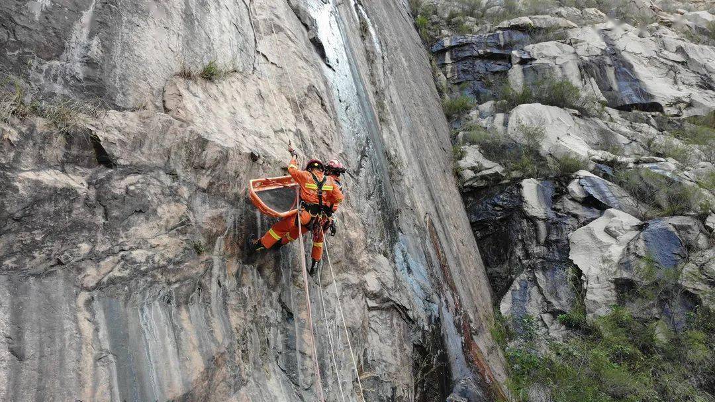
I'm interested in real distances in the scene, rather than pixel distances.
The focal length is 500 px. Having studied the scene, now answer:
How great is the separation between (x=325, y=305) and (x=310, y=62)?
3653mm

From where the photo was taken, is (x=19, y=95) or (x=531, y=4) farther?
(x=531, y=4)

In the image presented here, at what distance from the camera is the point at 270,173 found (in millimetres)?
5355

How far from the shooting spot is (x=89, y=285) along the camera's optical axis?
356 cm

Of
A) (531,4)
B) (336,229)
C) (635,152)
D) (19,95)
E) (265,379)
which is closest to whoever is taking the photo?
(19,95)

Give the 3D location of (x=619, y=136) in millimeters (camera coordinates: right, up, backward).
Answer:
(7355, 1804, -14016)

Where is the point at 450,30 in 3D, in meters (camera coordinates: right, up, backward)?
(3.60, 6.62, -19.33)

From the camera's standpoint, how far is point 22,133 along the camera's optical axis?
3.61 metres

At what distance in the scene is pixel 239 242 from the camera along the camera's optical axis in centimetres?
481

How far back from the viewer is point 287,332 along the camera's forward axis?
4938 millimetres

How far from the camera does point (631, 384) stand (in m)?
8.28

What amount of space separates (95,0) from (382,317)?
15.1 ft

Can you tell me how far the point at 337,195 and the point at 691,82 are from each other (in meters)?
16.1

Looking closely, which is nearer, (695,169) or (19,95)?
(19,95)

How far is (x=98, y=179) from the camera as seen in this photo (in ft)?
12.9

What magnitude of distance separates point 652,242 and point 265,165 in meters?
8.60

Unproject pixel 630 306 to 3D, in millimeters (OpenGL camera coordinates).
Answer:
(5247, -2022, -9586)

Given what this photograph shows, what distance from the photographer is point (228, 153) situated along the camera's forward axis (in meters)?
4.87

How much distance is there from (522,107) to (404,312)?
997 cm

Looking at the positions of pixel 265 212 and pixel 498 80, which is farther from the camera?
pixel 498 80

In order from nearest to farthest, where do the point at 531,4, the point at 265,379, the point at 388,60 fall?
the point at 265,379 < the point at 388,60 < the point at 531,4

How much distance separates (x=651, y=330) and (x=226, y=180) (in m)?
8.38

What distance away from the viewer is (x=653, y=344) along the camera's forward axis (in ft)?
29.8
